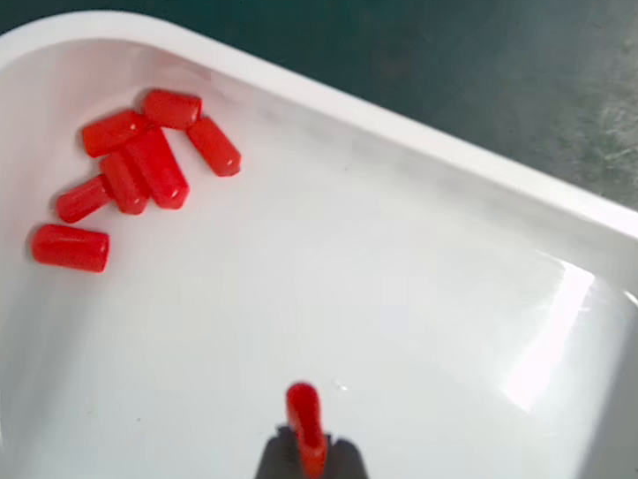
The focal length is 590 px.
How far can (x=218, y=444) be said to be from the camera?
0.21 m

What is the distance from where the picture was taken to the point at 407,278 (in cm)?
19.9

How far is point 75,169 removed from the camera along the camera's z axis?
18.9 cm

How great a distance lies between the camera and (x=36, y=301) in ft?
0.64

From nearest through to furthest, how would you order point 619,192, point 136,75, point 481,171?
1. point 481,171
2. point 136,75
3. point 619,192

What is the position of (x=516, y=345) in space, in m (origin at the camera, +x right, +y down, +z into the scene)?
(0.065, 0.031, 0.204)

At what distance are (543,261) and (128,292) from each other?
136 mm

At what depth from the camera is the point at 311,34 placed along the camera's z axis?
7.36 inches

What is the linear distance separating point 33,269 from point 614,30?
0.672 feet

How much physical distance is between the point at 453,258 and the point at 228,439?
0.09 metres

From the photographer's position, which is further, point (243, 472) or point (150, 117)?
point (243, 472)

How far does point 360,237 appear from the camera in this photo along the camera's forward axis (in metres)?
0.20

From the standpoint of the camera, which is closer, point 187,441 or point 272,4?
point 272,4

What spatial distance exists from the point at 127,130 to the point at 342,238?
0.248 feet

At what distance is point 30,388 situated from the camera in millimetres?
201

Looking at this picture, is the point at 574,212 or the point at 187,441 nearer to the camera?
the point at 574,212

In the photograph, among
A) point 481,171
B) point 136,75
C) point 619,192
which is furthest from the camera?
point 619,192

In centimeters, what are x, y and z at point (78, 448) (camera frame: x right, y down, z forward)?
(-7.9, 6.2, 20.5)

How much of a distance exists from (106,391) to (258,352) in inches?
2.01

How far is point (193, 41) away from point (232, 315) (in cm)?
9.6

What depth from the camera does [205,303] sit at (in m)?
0.20

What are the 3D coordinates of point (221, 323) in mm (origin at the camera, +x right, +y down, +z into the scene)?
(-32, 24, 199)

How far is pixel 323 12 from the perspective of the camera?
0.19m
